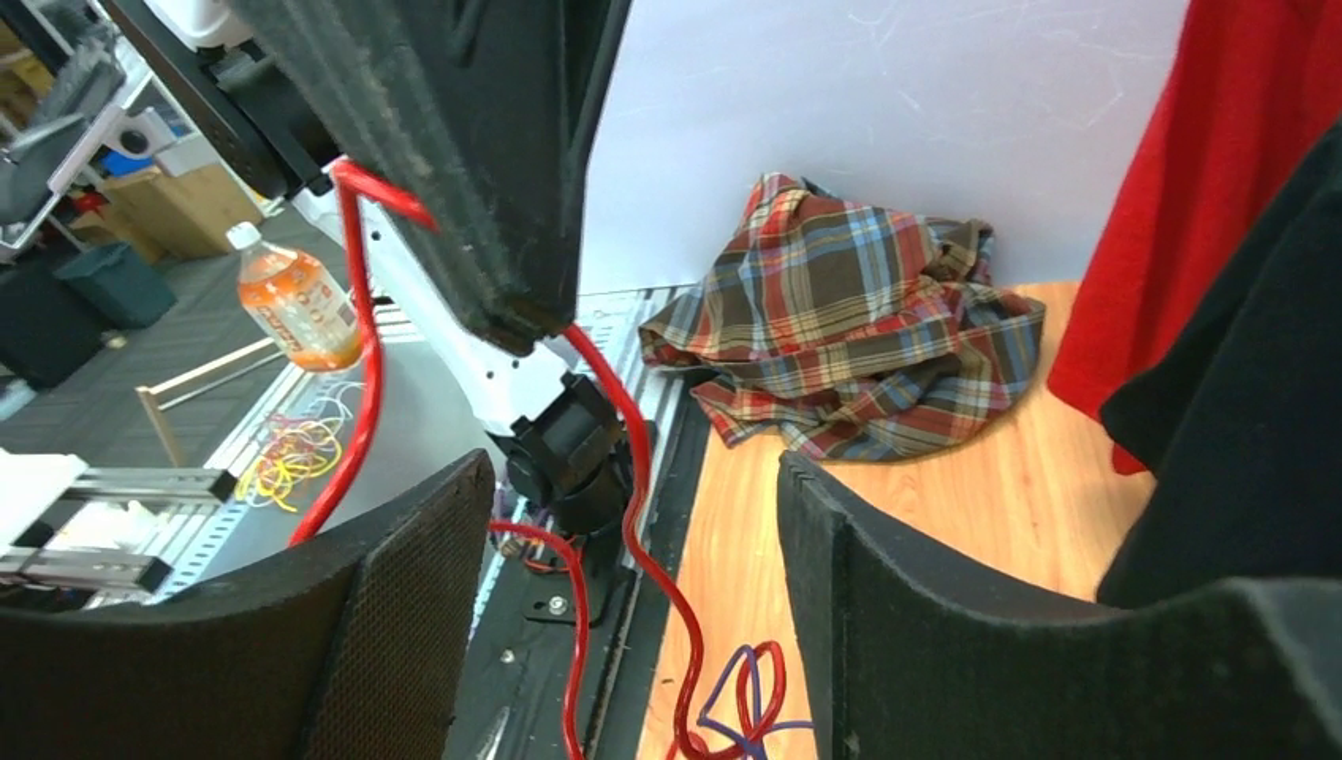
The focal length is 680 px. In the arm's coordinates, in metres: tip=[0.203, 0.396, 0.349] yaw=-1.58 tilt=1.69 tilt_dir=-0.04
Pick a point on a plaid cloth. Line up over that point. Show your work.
Plaid cloth: pixel (855, 328)
Where the gripper would land: below the image
Offset right in the image ≈ 0.092 m
Offset up in the image ≈ 0.317 m
Image right, in the arm's axes = (cos(yaw), sin(yaw)) = (cos(-1.58), sin(-1.58)) = (-0.009, -1.000)
Image up, in the arm's axes = (-sin(yaw), cos(yaw)) = (1.000, -0.009)
Move = offset right × image right + offset up × image up = 0.092 × (-0.009, -1.000) + 0.317 × (1.000, -0.009) = (0.316, -0.095) m
Target = tip + move = (0.203, 0.396) + (0.316, -0.095) = (0.519, 0.301) m
Length of the move = √(0.316² + (-0.095)²) = 0.330 m
Lined up before the move (within 0.02 m)? 0.330 ≥ 0.02, so no
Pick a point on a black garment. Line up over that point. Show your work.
Black garment: pixel (1227, 418)
Where the gripper would land: below the image
Offset right in the image ≈ 0.172 m
Offset up in the image ≈ 0.058 m
Image right, in the arm's axes = (cos(yaw), sin(yaw)) = (cos(-1.58), sin(-1.58)) = (-0.009, -1.000)
Image up, in the arm's axes = (-sin(yaw), cos(yaw)) = (1.000, -0.009)
Move = offset right × image right + offset up × image up = 0.172 × (-0.009, -1.000) + 0.058 × (1.000, -0.009) = (0.056, -0.173) m
Target = tip + move = (0.203, 0.396) + (0.056, -0.173) = (0.259, 0.223) m
Length of the move = √(0.056² + (-0.173)²) = 0.182 m
Lined up before the move (within 0.02 m)? 0.182 ≥ 0.02, so no
